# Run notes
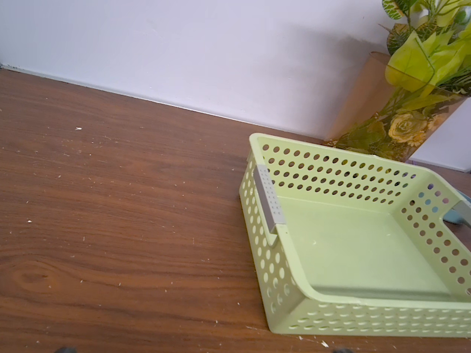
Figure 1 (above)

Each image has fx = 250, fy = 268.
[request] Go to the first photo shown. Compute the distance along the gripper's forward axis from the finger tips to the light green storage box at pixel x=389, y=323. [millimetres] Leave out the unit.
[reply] 92
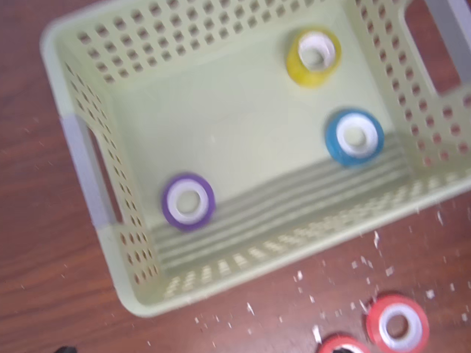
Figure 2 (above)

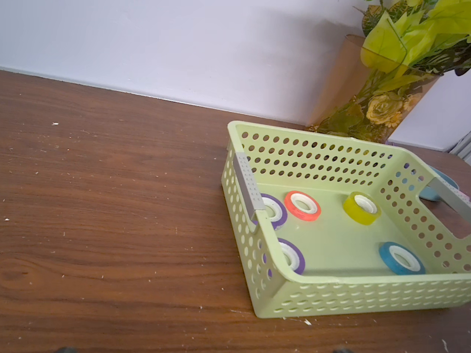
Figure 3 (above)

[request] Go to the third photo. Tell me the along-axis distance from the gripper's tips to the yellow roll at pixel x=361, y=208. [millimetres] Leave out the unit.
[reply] 265
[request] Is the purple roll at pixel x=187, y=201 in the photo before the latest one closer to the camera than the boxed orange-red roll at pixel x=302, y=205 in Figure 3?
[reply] yes
